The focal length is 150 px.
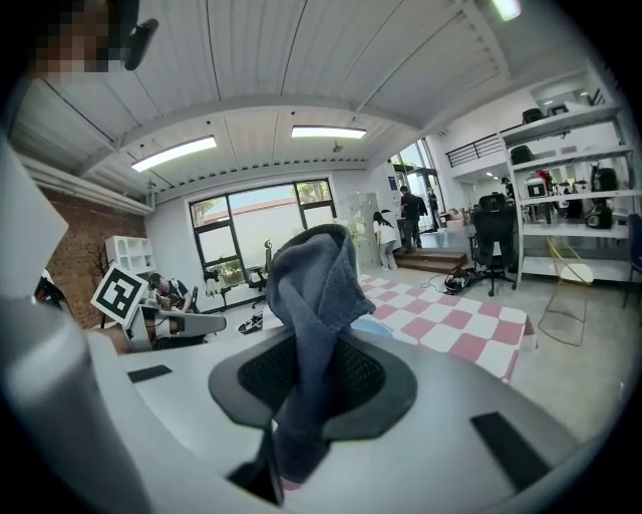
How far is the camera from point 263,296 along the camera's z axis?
3.132 metres

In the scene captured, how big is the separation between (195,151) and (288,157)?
76.62 inches

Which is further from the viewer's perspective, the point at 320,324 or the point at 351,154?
the point at 351,154

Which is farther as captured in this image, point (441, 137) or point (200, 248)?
point (441, 137)

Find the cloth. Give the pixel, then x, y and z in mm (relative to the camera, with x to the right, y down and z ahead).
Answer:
[312,300], at (-4, 30, 95)

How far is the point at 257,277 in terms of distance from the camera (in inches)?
105.72

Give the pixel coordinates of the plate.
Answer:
[373, 328]

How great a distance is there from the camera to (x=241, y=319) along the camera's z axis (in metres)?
2.406

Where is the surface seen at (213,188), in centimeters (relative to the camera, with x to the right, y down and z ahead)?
(-231.8, -144.1, 279.8)

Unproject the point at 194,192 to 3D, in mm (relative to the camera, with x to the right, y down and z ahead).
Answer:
(-2743, -1355, 2659)

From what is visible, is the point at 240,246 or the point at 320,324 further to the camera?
the point at 240,246

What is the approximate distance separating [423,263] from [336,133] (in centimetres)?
278.6

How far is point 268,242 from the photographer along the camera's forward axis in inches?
114.18

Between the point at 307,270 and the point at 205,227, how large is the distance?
3.921 meters

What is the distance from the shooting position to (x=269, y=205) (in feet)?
11.222

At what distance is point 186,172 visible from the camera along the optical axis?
2.147m

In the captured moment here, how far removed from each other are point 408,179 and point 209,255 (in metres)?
6.112

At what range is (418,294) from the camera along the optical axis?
485 millimetres

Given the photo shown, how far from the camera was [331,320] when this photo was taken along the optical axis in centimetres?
8.1
